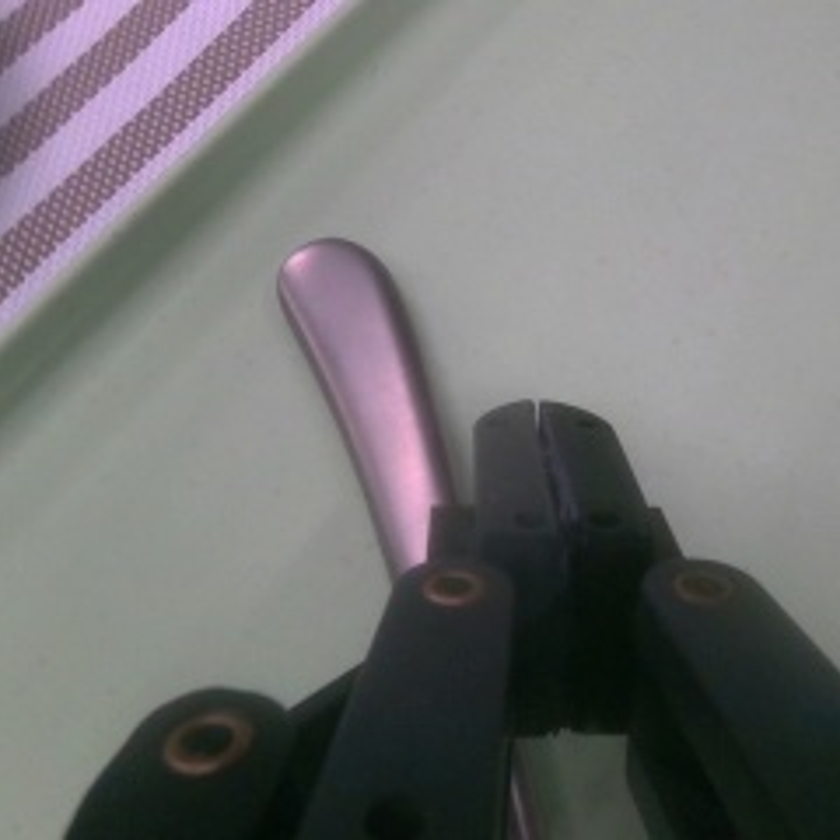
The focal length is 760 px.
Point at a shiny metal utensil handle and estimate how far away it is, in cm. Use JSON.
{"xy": [365, 376], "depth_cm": 12.0}
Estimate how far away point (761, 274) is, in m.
0.13
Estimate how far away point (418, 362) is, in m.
0.12
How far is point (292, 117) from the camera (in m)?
0.14
